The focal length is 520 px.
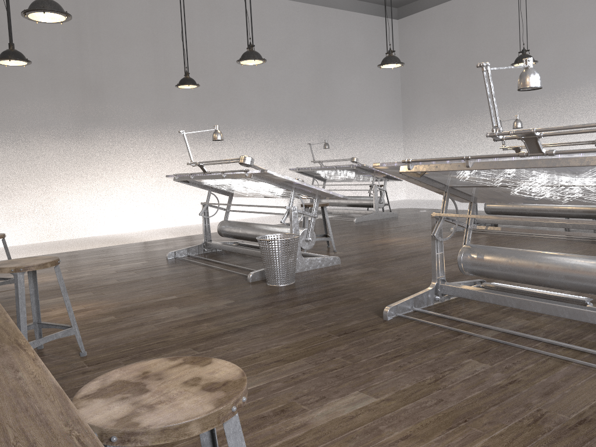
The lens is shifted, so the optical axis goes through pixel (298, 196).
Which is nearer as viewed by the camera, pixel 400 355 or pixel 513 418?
pixel 513 418

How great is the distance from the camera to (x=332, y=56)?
36.9 feet

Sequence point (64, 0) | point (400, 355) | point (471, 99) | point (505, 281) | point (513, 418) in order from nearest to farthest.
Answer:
point (513, 418), point (400, 355), point (505, 281), point (64, 0), point (471, 99)

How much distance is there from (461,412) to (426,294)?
138 cm

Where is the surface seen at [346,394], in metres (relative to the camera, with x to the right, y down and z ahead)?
(0.19, 0.79, 2.04)

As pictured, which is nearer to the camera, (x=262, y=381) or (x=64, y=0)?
(x=262, y=381)

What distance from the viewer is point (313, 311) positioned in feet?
10.7

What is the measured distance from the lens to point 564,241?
5.30 m

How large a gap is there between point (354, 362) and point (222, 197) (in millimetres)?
7559

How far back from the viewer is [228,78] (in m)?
9.76

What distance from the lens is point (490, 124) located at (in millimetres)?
10695

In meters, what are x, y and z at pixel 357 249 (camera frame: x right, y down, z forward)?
(0.64, 0.57, 5.56)

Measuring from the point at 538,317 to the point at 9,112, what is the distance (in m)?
7.57

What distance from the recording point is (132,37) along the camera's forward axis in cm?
866

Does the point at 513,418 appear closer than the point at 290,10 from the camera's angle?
Yes

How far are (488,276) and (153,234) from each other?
240 inches

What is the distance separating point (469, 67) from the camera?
11.0m

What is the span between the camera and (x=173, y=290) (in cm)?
406

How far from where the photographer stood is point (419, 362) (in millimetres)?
2325

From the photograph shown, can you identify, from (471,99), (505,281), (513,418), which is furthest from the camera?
(471,99)

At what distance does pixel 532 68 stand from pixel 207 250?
4.17 meters

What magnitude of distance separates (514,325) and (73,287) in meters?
3.49

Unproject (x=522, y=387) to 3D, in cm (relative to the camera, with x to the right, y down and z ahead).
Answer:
(88, 75, 202)
